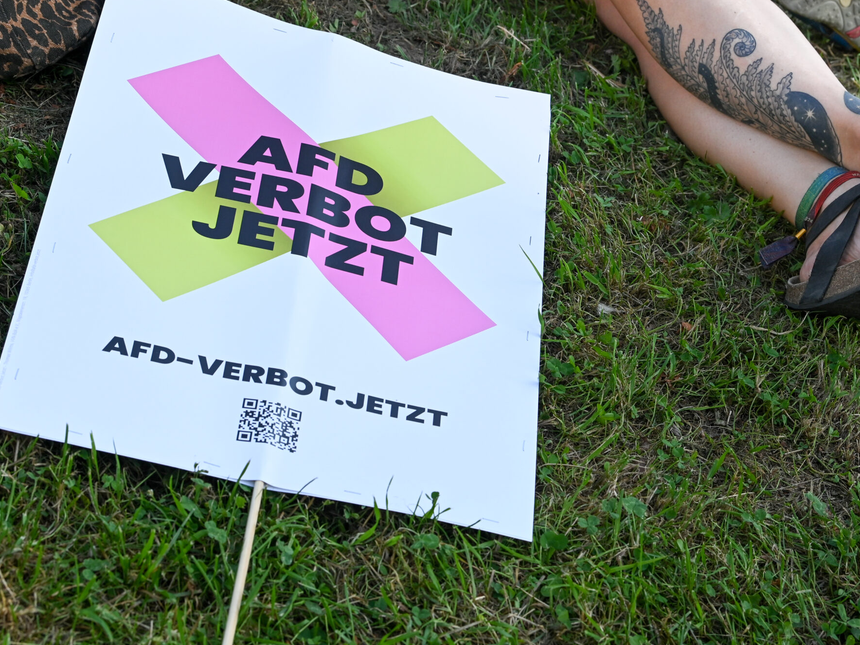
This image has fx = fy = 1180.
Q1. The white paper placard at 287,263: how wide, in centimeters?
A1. ~53.5 cm

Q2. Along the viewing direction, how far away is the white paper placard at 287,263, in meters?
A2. ~1.165 m

